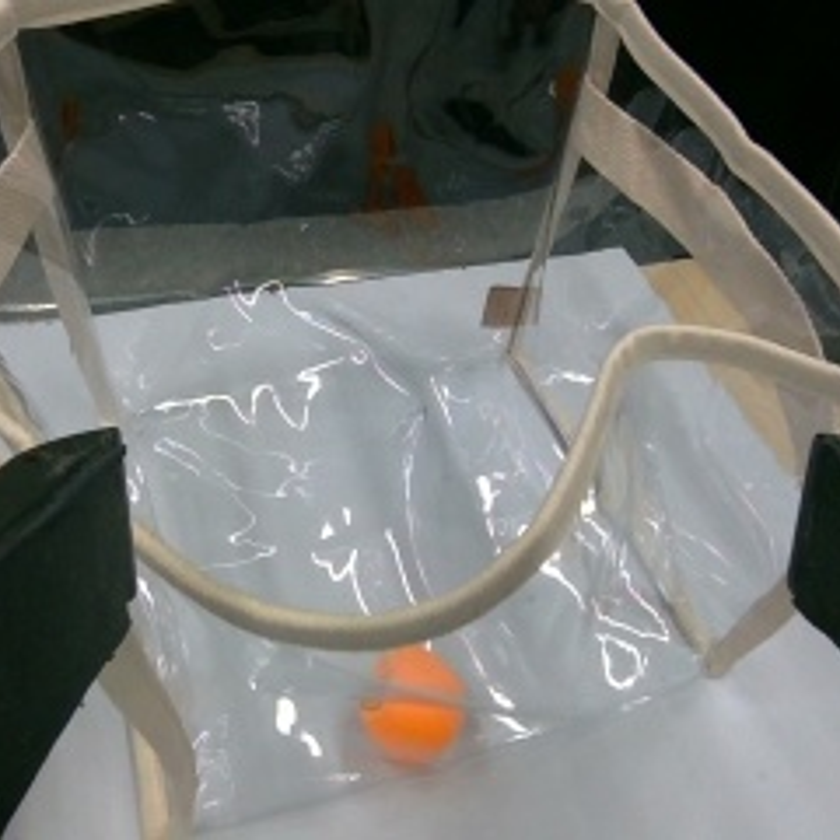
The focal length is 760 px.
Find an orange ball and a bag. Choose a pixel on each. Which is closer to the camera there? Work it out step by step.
Orange ball: pixel (411, 715), depth ≈ 30.6 cm
Bag: pixel (477, 344), depth ≈ 44.1 cm
Depths: 30.6 < 44.1
Closer to the camera: orange ball
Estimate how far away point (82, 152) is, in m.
0.290
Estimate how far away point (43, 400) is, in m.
0.388
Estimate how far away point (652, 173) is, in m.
0.280
